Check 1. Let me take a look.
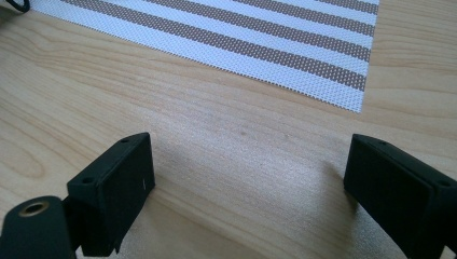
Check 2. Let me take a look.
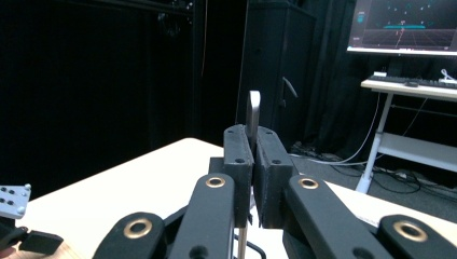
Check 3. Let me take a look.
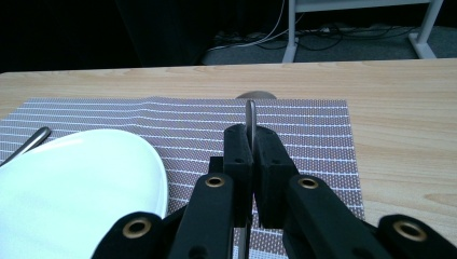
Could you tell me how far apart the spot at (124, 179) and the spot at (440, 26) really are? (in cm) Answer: 203.1 cm.
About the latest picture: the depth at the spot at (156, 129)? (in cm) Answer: 24.9 cm.
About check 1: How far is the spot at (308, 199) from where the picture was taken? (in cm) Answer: 9.9 cm.
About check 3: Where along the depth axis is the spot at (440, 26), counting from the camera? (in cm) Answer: 146.5 cm.
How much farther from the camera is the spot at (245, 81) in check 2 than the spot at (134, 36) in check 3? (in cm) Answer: 21.4 cm.
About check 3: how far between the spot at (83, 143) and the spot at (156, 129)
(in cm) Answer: 7.1 cm.
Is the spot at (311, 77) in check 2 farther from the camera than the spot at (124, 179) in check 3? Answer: Yep.
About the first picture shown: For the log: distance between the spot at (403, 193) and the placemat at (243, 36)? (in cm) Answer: 11.6 cm.
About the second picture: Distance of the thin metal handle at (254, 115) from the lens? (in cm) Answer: 9.6 cm.
